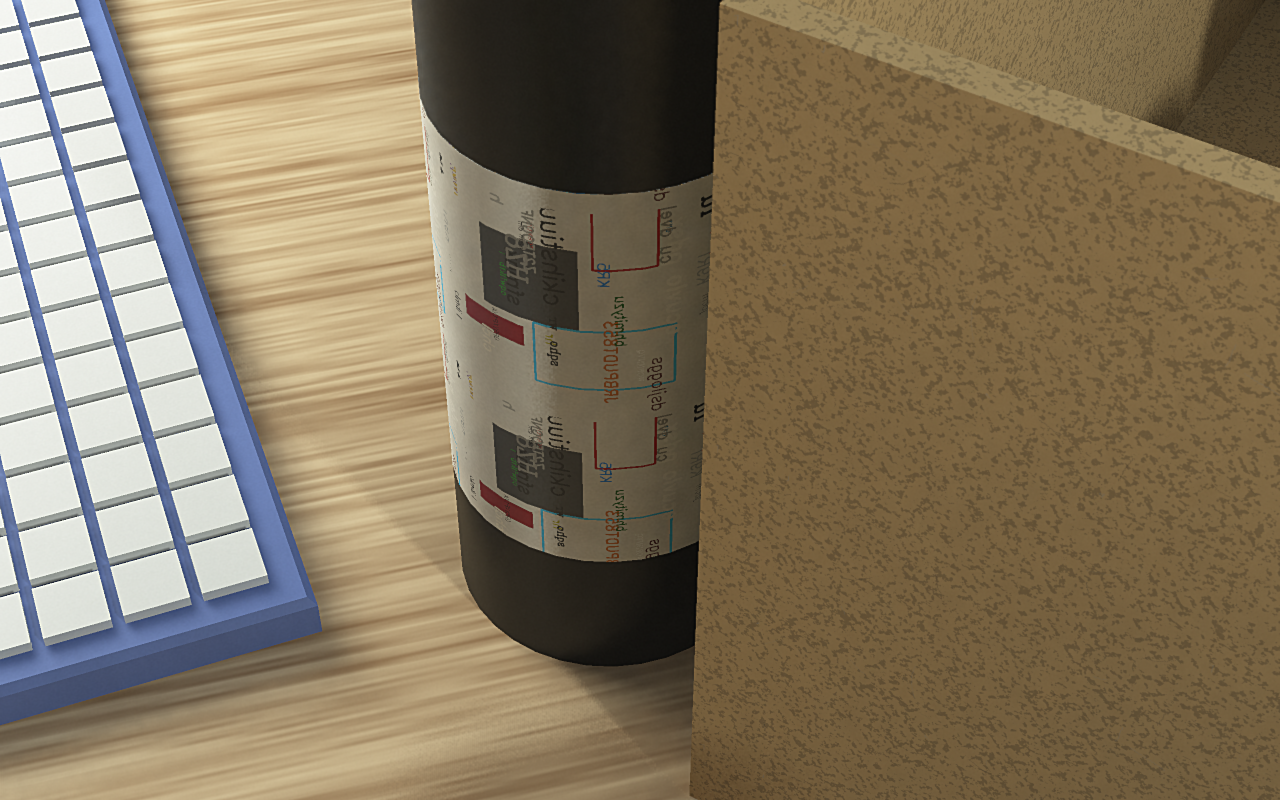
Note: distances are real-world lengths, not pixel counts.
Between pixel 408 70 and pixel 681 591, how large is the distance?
0.249m

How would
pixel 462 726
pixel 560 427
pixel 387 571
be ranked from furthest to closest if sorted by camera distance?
pixel 387 571
pixel 462 726
pixel 560 427

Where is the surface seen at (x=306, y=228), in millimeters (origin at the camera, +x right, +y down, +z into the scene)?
(-99, -51, 617)

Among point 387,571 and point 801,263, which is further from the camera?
point 387,571

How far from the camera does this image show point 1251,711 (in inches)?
14.13

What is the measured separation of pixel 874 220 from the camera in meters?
0.333

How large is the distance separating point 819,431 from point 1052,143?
0.086 metres

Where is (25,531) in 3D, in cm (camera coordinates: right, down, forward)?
(-15.2, 3.2, 51.2)

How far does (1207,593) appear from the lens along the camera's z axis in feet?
1.136

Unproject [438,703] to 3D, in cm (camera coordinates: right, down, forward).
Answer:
(-4.8, 7.3, 49.8)

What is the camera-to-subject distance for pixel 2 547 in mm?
509

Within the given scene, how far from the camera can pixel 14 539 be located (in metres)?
0.514

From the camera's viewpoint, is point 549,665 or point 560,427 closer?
point 560,427

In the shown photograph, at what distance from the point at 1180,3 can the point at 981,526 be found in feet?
0.876

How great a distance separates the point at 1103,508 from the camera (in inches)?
13.65

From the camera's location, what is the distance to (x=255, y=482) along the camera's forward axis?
1.732 feet

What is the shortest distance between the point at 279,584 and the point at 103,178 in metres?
0.164

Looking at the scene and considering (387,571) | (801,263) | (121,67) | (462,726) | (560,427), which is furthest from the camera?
(121,67)

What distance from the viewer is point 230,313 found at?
0.591m

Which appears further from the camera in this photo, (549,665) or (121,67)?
(121,67)

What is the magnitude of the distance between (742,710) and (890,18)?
0.509 ft

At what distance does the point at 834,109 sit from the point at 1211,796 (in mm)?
150

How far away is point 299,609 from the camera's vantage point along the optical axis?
0.502 metres
